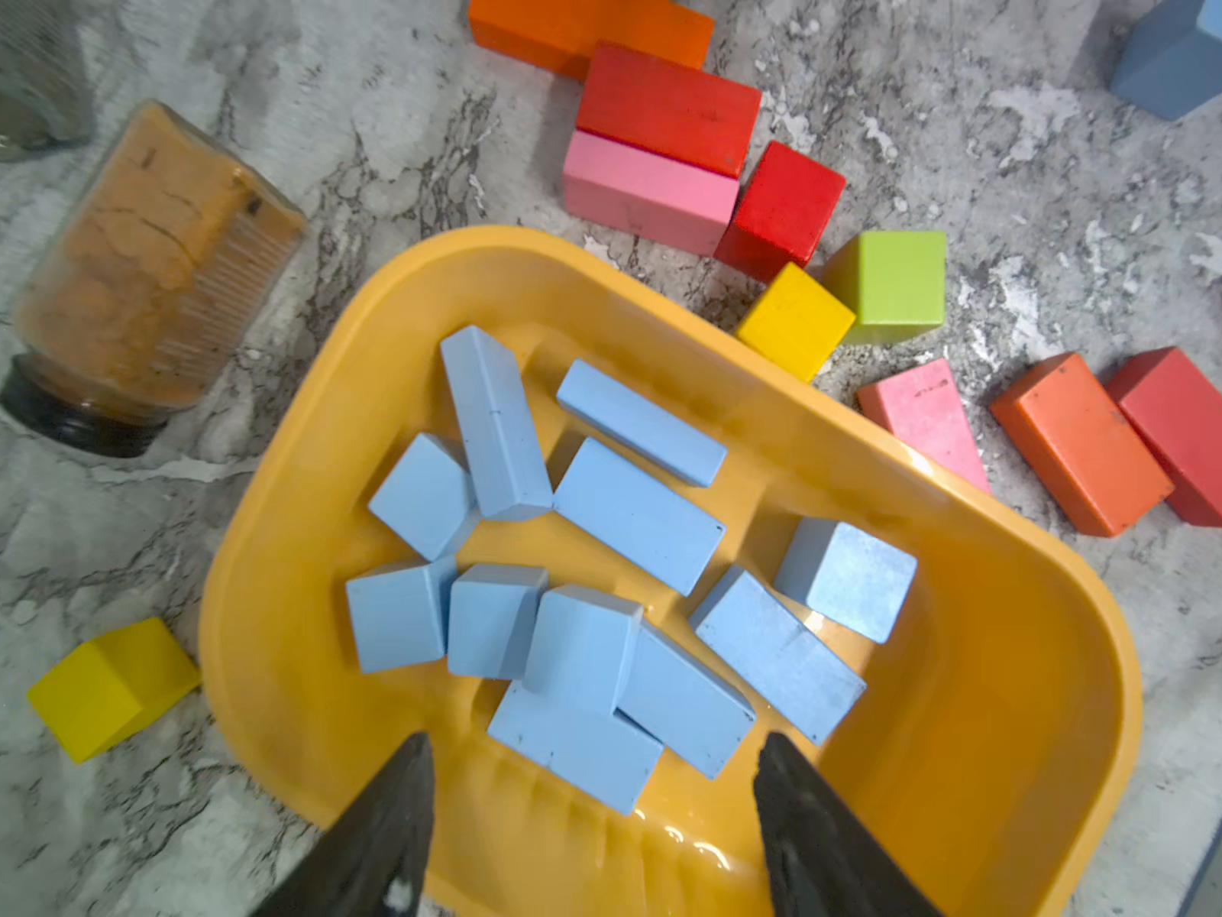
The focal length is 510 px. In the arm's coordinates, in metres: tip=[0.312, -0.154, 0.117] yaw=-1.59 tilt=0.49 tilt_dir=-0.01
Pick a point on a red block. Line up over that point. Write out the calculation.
Red block: at (1168, 406)
Going straight down, the gripper lands at: (588, 637)
Error right in the picture: about 0.210 m
Error up in the picture: about 0.073 m
Picture right, in the arm's axes = (cos(yaw), sin(yaw)) = (cos(-1.59), sin(-1.59)) = (-0.019, -1.000)
Picture up, in the arm's axes = (-sin(yaw), cos(yaw)) = (1.000, -0.019)
Move = error right * picture right + error up * picture up = 0.210 * (-0.019, -1.000) + 0.073 * (1.000, -0.019) = (0.069, -0.211) m
Goal = tip + move = (0.312, -0.154) + (0.069, -0.211) = (0.381, -0.365) m
Length of the move = sqrt(0.069^2 + (-0.211)^2) = 0.222 m
Lined up before moving (within 0.02 m)? 0.222 >= 0.02, so no
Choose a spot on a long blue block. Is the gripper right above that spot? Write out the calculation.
Long blue block: at (741, 619)
Going straight down, the gripper lands at: (588, 637)
Error right in the picture: about 0.054 m
Error up in the picture: about 0.002 m
Picture right, in the arm's axes = (cos(yaw), sin(yaw)) = (cos(-1.59), sin(-1.59)) = (-0.019, -1.000)
Picture up, in the arm's axes = (-sin(yaw), cos(yaw)) = (1.000, -0.019)
Move = error right * picture right + error up * picture up = 0.054 * (-0.019, -1.000) + 0.002 * (1.000, -0.019) = (0.001, -0.054) m
Goal = tip + move = (0.312, -0.154) + (0.001, -0.054) = (0.313, -0.208) m
Length of the move = sqrt(0.001^2 + (-0.054)^2) = 0.054 m
Lined up (within 0.02 m)? 0.054 >= 0.02, so no
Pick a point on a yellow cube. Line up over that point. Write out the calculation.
Yellow cube: at (130, 673)
Going straight down, the gripper lands at: (588, 637)
Error right in the picture: about -0.161 m
Error up in the picture: about -0.015 m
Picture right, in the arm's axes = (cos(yaw), sin(yaw)) = (cos(-1.59), sin(-1.59)) = (-0.019, -1.000)
Picture up, in the arm's axes = (-sin(yaw), cos(yaw)) = (1.000, -0.019)
Move = error right * picture right + error up * picture up = -0.161 * (-0.019, -1.000) + (-0.015) * (1.000, -0.019) = (-0.012, 0.161) m
Goal = tip + move = (0.312, -0.154) + (-0.012, 0.161) = (0.300, 0.007) m
Length of the move = sqrt((-0.012)^2 + 0.161^2) = 0.161 m
Lined up before moving (within 0.02 m)? 0.161 >= 0.02, so no
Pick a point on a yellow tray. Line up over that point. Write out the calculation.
Yellow tray: at (980, 756)
Going straight down, the gripper lands at: (588, 637)
Error right in the picture: about 0.123 m
Error up in the picture: about -0.033 m
Picture right, in the arm's axes = (cos(yaw), sin(yaw)) = (cos(-1.59), sin(-1.59)) = (-0.019, -1.000)
Picture up, in the arm's axes = (-sin(yaw), cos(yaw)) = (1.000, -0.019)
Move = error right * picture right + error up * picture up = 0.123 * (-0.019, -1.000) + (-0.033) * (1.000, -0.019) = (-0.035, -0.122) m
Goal = tip + move = (0.312, -0.154) + (-0.035, -0.122) = (0.277, -0.276) m
Length of the move = sqrt((-0.035)^2 + (-0.122)^2) = 0.127 m
Lined up before moving (within 0.02 m)? 0.127 >= 0.02, so no
